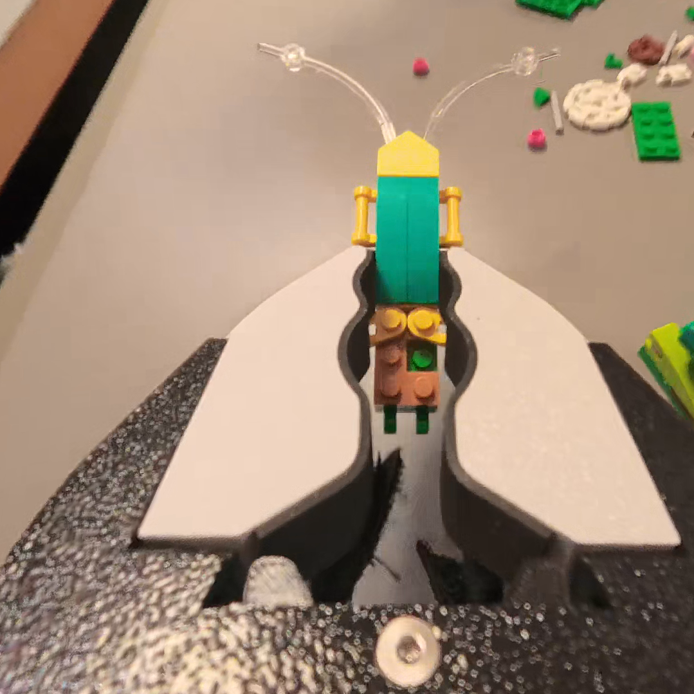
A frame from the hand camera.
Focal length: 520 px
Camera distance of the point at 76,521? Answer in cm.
7.2cm

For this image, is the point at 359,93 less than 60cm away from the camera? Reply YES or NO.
YES

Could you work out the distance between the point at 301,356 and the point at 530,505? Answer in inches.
1.8in

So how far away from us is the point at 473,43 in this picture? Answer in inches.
9.8in

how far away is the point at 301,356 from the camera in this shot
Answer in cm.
9.3cm

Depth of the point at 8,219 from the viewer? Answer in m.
0.259m

